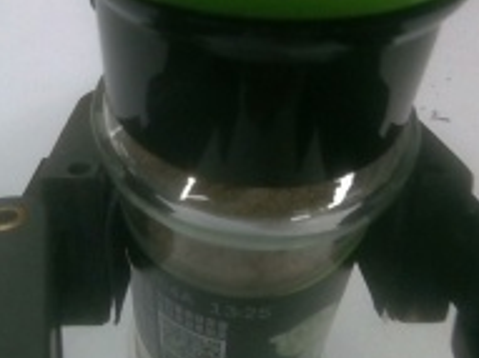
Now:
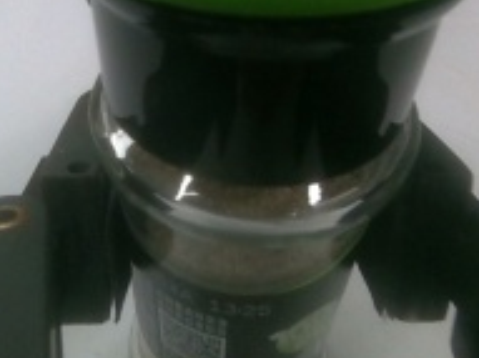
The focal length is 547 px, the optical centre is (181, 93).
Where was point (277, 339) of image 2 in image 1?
on the gripper
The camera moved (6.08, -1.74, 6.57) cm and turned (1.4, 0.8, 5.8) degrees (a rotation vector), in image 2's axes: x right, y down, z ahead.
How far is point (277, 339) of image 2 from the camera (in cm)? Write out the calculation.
Same point in image 1: it moves with the camera, so can't triangulate
Estimated depth ≈ 7.5 cm
